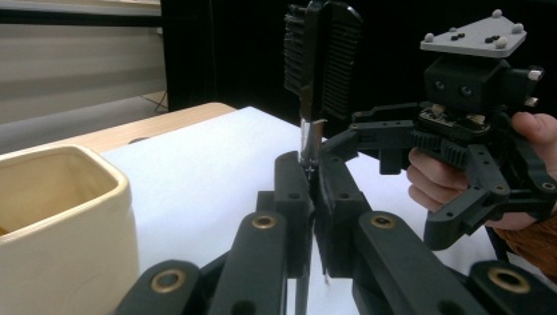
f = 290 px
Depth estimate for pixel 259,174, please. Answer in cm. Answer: The camera is separated from pixel 259,174 by 42.2 centimeters.
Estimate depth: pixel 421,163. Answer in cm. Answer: Pixel 421,163 is at a depth of 22.4 centimeters.
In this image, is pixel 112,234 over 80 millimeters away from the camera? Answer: Yes
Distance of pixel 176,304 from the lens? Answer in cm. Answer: Pixel 176,304 lies at roughly 5.0 centimeters from the camera.
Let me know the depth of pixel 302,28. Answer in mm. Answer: From the viewpoint of this photo, pixel 302,28 is 81 millimeters away.
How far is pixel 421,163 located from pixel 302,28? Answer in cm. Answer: The segment joining pixel 421,163 and pixel 302,28 has a length of 18.1 centimeters.
